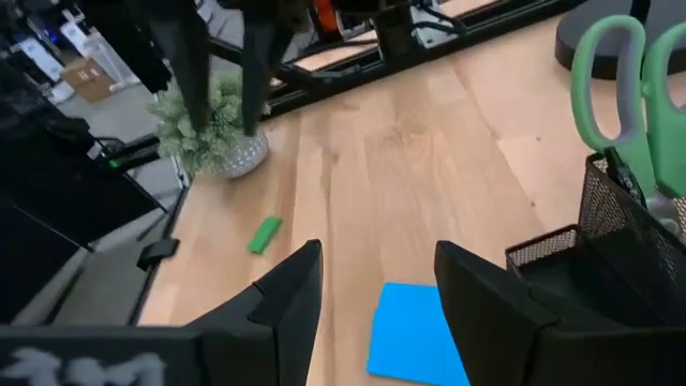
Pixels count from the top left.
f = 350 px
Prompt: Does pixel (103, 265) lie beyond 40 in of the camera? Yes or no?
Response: yes

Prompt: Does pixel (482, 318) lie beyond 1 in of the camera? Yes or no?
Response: yes

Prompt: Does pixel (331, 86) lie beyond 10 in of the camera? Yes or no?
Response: yes

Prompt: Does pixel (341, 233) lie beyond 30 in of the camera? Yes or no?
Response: no

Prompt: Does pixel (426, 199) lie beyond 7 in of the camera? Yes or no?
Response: yes

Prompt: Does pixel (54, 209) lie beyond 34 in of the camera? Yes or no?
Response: yes

